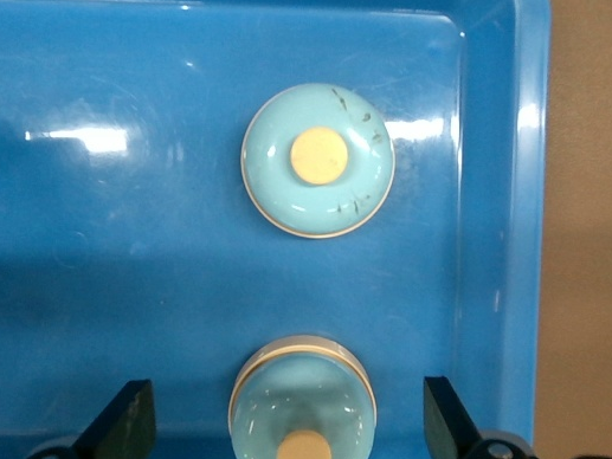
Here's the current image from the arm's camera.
Question: If I'm looking through this camera, how far away is the surface at x=225, y=220? Tell me briefly.
Answer: I'd estimate 20.4 cm.

Question: If I'm looking through this camera, how far away is the surface at x=218, y=40? Tell me briefly.
Answer: I'd estimate 19.8 cm.

Question: If I'm looking through this camera, how far away is the surface at x=501, y=221? Tell me briefly.
Answer: I'd estimate 18.1 cm.

Question: If I'm looking through this camera, how far away is the surface at x=495, y=110? Tell me briefly.
Answer: I'd estimate 18.3 cm.

Question: If I'm looking through this camera, how far away is the surface at x=20, y=225? Tell me briefly.
Answer: I'd estimate 20.3 cm.

Question: If I'm looking through this camera, how far away is the surface at x=511, y=66? Tell me briefly.
Answer: I'd estimate 17.5 cm.

